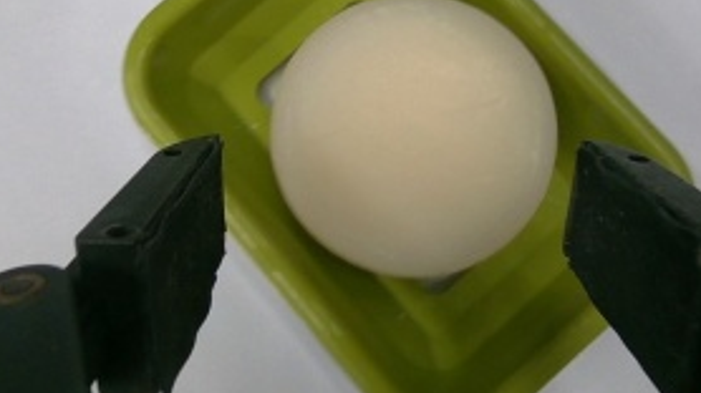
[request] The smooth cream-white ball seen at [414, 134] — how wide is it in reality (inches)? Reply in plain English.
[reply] The width across the smooth cream-white ball seen at [414, 134] works out to 2.6 in.
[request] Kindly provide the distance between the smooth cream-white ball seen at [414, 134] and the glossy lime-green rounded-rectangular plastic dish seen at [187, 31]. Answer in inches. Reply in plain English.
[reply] The Euclidean distance from the smooth cream-white ball seen at [414, 134] to the glossy lime-green rounded-rectangular plastic dish seen at [187, 31] measures 2.6 in.
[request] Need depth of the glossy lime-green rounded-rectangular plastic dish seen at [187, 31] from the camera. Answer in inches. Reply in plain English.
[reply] The glossy lime-green rounded-rectangular plastic dish seen at [187, 31] has a depth from the camera of 5.6 in.
